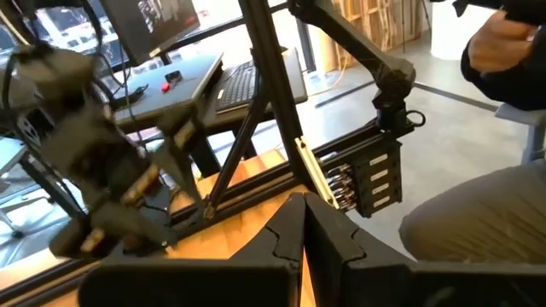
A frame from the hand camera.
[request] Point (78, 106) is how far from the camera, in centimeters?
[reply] About 27.7cm from the camera.
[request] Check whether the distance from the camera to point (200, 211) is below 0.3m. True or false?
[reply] false
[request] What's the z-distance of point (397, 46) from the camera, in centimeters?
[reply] Somewhere near 347.5cm.
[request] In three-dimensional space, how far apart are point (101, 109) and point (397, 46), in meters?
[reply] Around 3.876m.
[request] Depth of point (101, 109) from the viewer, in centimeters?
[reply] It's 26.8cm away.
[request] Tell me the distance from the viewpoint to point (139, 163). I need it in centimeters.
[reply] 29.1cm, roughly.
